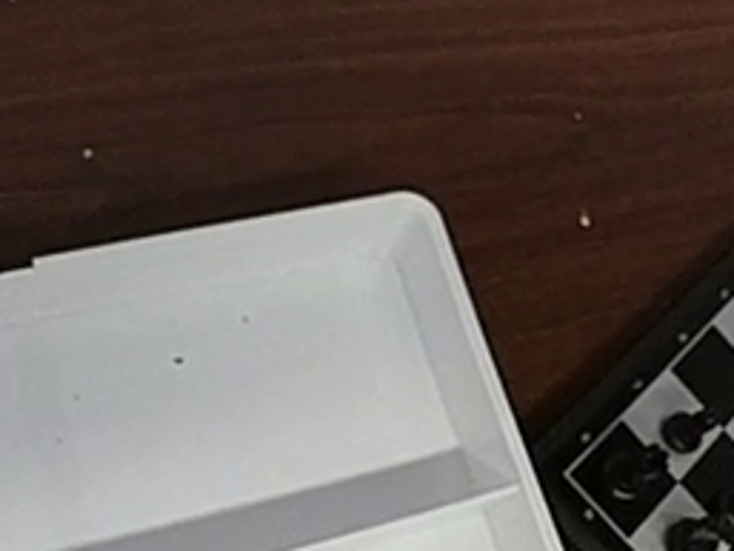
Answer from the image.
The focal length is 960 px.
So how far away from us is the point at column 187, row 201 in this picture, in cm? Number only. 35
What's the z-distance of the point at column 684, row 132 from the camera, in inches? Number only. 17
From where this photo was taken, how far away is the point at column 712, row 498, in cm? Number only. 33
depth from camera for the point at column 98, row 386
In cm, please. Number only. 31
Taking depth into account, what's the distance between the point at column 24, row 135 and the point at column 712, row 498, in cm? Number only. 29
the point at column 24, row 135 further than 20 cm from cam Yes
